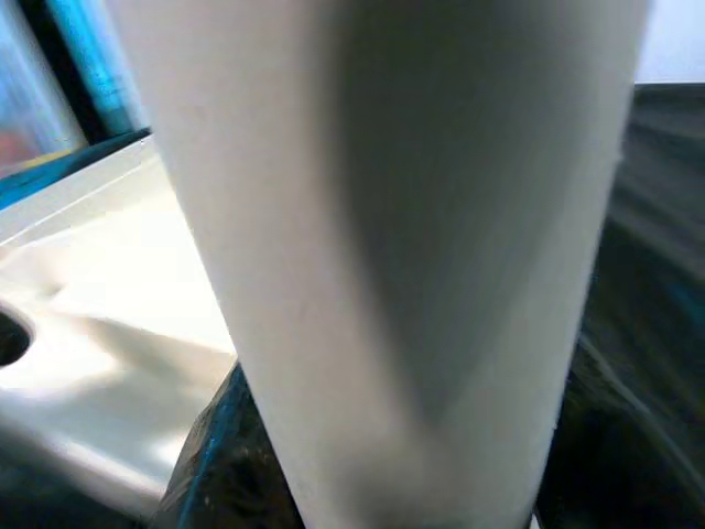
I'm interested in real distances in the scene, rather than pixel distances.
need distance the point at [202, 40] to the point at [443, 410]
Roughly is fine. 5 cm
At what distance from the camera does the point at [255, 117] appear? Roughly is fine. 4 cm
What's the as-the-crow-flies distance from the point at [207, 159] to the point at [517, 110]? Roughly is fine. 3 cm
